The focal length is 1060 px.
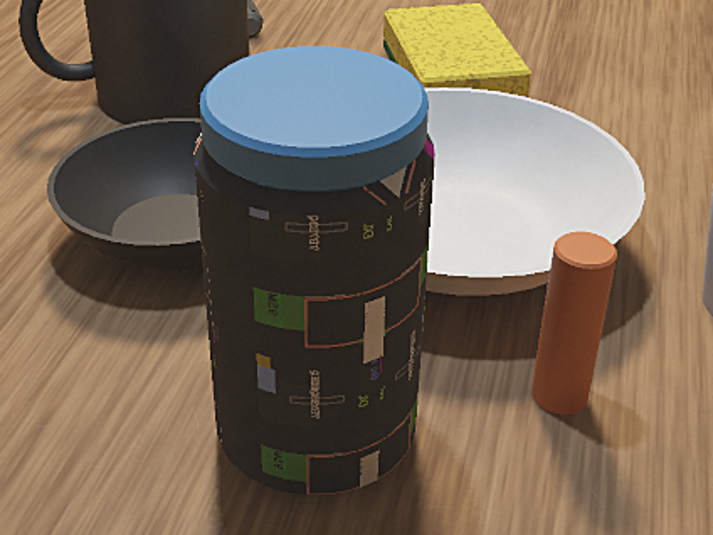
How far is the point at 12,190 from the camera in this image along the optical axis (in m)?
0.543

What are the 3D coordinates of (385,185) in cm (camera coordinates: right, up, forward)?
(0.9, 2.4, 31.4)

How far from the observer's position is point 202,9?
55.9 cm

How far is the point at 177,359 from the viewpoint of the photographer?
1.452ft

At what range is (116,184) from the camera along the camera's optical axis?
526mm

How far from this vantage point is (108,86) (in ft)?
1.941

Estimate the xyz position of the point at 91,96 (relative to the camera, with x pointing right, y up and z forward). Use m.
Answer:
(-0.157, 0.101, 0.625)

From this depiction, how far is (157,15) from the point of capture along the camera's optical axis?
55.3 centimetres

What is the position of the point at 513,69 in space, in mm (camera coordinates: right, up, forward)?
(90, 113, 605)

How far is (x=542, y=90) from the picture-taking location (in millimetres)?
642

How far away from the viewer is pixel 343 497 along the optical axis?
385 millimetres

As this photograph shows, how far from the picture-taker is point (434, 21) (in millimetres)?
658
